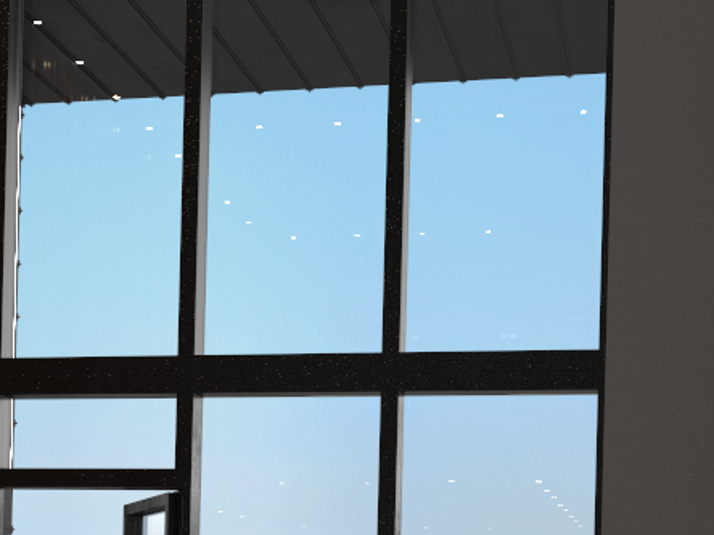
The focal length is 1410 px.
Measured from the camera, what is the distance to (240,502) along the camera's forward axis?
19.0 feet

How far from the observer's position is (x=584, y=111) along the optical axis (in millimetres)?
5855

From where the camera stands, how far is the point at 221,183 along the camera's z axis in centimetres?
613

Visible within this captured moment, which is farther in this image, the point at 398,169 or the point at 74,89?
the point at 74,89

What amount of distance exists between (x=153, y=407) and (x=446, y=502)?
1.31 meters

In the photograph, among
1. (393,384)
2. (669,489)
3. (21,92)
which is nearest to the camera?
(669,489)

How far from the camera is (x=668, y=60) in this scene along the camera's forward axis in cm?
555

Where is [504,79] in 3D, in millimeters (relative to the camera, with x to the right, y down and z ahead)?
(589, -723, 5962)

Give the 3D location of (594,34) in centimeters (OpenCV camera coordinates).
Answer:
(94, -89, 592)

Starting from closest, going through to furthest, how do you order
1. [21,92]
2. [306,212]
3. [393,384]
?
[393,384]
[306,212]
[21,92]

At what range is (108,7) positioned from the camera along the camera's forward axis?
6432 millimetres

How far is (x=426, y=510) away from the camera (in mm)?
5601

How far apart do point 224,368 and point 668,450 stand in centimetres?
183

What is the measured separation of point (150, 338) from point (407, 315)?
1.10 m

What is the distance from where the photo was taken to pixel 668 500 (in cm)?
514

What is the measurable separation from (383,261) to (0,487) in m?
1.87

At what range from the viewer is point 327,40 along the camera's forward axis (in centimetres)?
617

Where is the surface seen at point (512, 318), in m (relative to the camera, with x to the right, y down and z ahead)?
(0.62, 0.20, 5.72)

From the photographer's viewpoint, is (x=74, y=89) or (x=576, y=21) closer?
(x=576, y=21)

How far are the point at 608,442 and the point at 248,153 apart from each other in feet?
6.48

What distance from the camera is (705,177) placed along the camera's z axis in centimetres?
541

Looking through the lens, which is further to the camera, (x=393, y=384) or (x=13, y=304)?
(x=13, y=304)

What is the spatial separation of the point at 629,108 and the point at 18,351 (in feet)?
8.89
